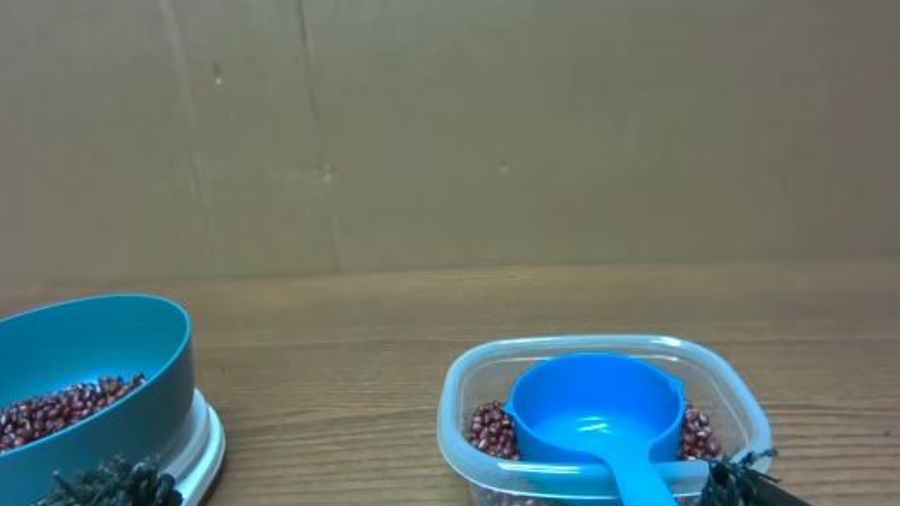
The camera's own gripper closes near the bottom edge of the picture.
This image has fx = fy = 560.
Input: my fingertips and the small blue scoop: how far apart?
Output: 25.7 centimeters.
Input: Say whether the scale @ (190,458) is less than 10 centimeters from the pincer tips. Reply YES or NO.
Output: NO.
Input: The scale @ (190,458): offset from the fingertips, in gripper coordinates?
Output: 14.6 centimeters to the left, then 15.8 centimeters down, then 18.6 centimeters forward.
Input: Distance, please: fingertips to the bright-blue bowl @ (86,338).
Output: 37.9 centimeters.
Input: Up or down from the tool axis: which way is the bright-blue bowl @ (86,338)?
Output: Down.
